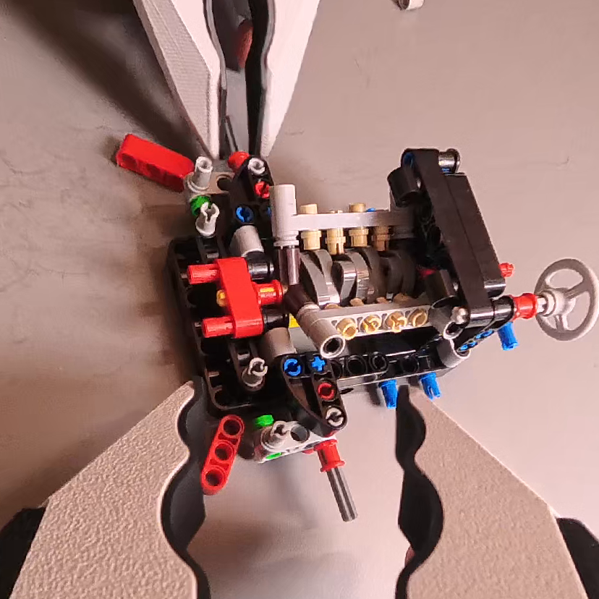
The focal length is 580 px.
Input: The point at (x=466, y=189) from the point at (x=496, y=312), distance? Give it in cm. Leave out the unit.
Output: 3.9
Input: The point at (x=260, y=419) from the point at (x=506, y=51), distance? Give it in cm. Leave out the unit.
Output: 22.6
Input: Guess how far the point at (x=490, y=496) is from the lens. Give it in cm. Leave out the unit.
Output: 9.0
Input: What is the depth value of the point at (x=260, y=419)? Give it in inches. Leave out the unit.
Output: 6.0
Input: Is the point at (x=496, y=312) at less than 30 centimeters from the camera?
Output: Yes.
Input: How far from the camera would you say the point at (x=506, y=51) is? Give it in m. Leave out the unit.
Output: 0.298
